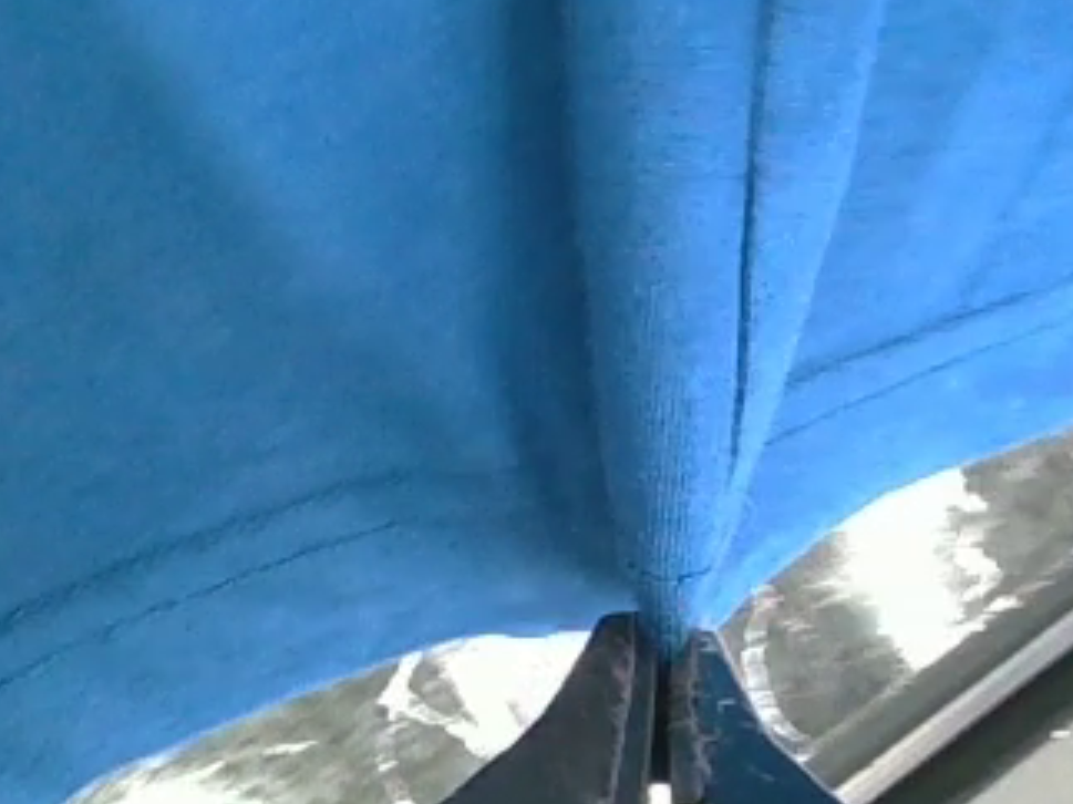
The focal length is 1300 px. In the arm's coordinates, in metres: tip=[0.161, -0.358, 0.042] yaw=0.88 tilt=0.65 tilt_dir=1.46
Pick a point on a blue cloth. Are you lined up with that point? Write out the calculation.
Blue cloth: at (290, 181)
Spot straight below the gripper: (603, 594)
Gap right in the image ~ -0.030 m
Gap up in the image ~ 0.055 m
Image right, in the arm's axes = (cos(yaw), sin(yaw)) = (cos(0.88), sin(0.88)) = (0.637, 0.771)
Image up, in the arm's axes = (-sin(yaw), cos(yaw)) = (-0.771, 0.637)
Move = gap right * image right + gap up * image up = -0.030 * (0.637, 0.771) + 0.055 * (-0.771, 0.637) = (-0.062, 0.012) m
Target = tip + move = (0.161, -0.358) + (-0.062, 0.012) = (0.099, -0.346) m
Length of the move = sqrt((-0.062)**2 + 0.012**2) = 0.063 m
Lined up (within 0.02 m)? 0.063 >= 0.02, so no
